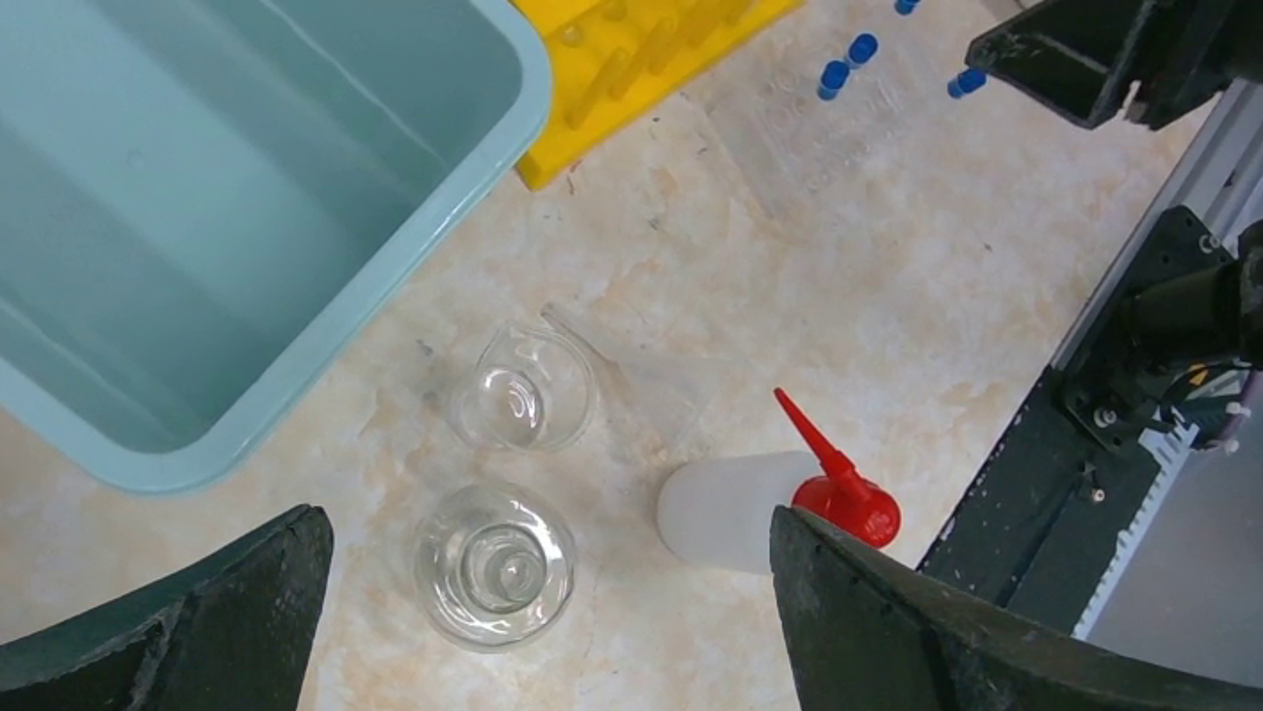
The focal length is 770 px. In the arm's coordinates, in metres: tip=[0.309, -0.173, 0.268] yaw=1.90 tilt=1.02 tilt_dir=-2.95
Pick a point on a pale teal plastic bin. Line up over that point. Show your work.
Pale teal plastic bin: at (127, 191)
Where the gripper would land: (439, 532)
Offset right in the picture ≈ -0.155 m
Offset up in the picture ≈ 0.162 m
Picture right, in the arm's axes = (cos(yaw), sin(yaw)) = (cos(1.90), sin(1.90)) = (-0.323, 0.946)
Picture up, in the arm's axes = (-sin(yaw), cos(yaw)) = (-0.946, -0.323)
Move = offset right × picture right + offset up × picture up = -0.155 × (-0.323, 0.946) + 0.162 × (-0.946, -0.323) = (-0.103, -0.199) m
New position = tip + move = (0.309, -0.173) + (-0.103, -0.199) = (0.206, -0.372) m
Distance to move = √((-0.103)² + (-0.199)²) = 0.224 m
Lined up already (within 0.02 m)? 0.224 ≥ 0.02, so no
